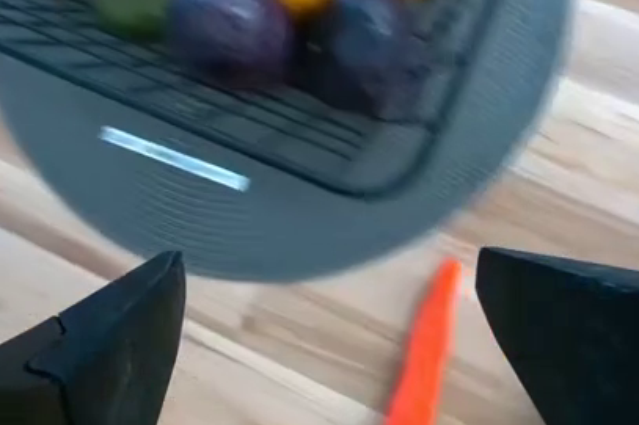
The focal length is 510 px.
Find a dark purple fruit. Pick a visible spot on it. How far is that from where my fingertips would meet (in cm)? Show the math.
Where the fingertips would meet: at (332, 269), depth ≈ 10.9 cm
Dark purple fruit: at (230, 33), depth ≈ 22.6 cm
Forward = object depth - fingertip depth = 22.6 - 10.9 = 11.7 cm
Right of the fingertips ≈ -3.4 cm
Down from the fingertips ≈ -8.5 cm
Straight-line distance = √(forward² + right² + down²) = √(11.7² + (-3.4)² + (-8.5)²) = 14.9 cm
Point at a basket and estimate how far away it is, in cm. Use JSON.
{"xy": [30, 22], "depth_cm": 34.1}
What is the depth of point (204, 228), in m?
0.327
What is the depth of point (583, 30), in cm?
27.9
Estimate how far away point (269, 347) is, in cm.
32.4
